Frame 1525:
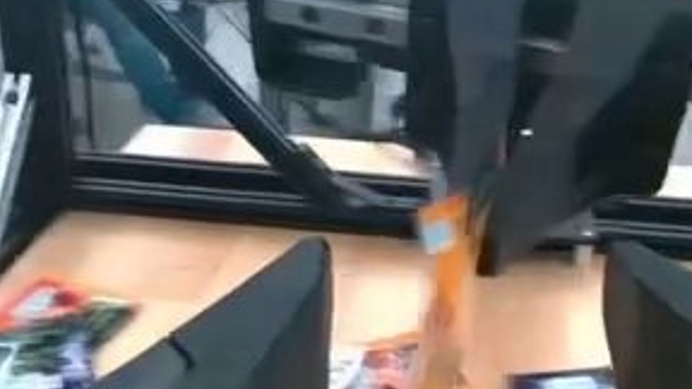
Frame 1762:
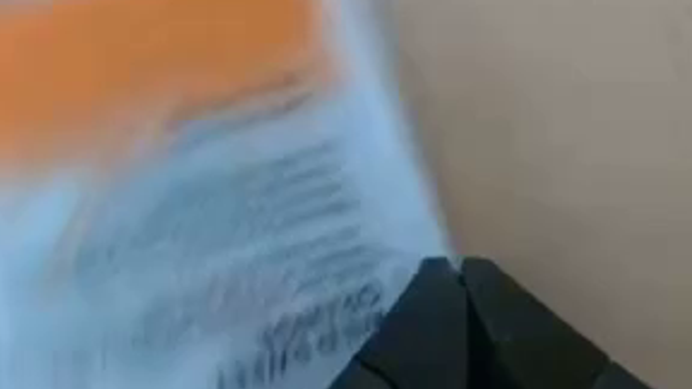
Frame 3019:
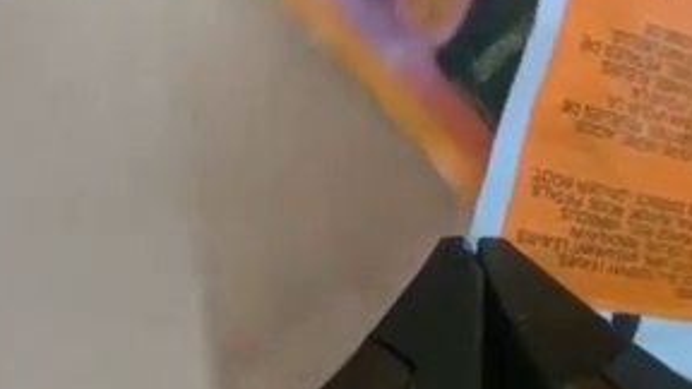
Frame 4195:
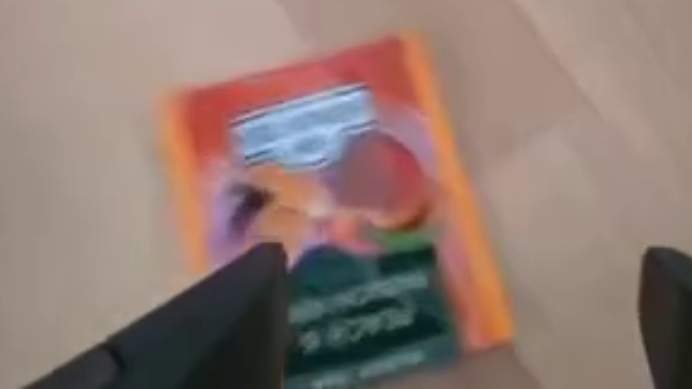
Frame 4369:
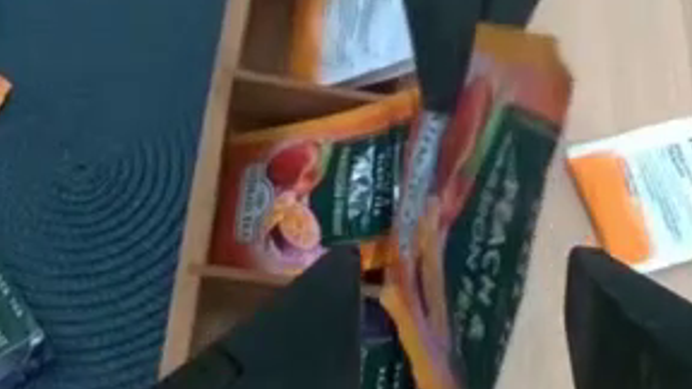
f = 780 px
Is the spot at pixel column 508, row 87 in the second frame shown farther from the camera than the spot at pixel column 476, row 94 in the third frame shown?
no
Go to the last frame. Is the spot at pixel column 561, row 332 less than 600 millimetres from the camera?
yes
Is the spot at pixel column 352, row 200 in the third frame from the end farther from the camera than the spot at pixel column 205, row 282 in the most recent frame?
no
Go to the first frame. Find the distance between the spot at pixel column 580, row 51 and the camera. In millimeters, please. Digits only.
180
